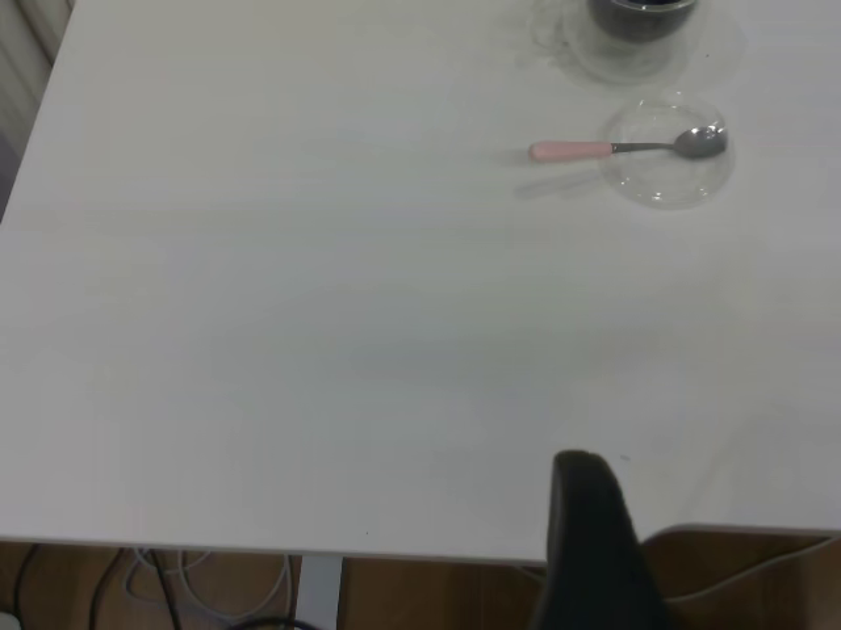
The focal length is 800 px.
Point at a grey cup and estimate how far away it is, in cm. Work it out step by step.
Pixel: (649, 26)
Edge pixels: (595, 21), (685, 21)
Apparent size = 685 - 595 = 90 px
True size ≈ 5.7 cm
Distance = focal length × true size / apparent size = 800 × 5.7 / 90 = 50.7 cm
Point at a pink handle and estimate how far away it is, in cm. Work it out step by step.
Pixel: (544, 151)
Edge pixels: (530, 152), (611, 152)
Apparent size = 611 - 530 = 81 px
True size ≈ 5.5 cm
Distance = focal length × true size / apparent size = 800 × 5.5 / 81 = 54.3 cm
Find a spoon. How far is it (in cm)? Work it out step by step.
Pixel: (699, 143)
Edge pixels: (532, 159), (725, 139)
Apparent size = √((725 - 532)² + (159 - 139)²) = 194 px
True size ≈ 13.1 cm
Distance = focal length × true size / apparent size = 800 × 13.1 / 194 = 54.0 cm
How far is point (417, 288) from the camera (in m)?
0.52
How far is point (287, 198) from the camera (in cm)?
55.0
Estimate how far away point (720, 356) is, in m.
0.49
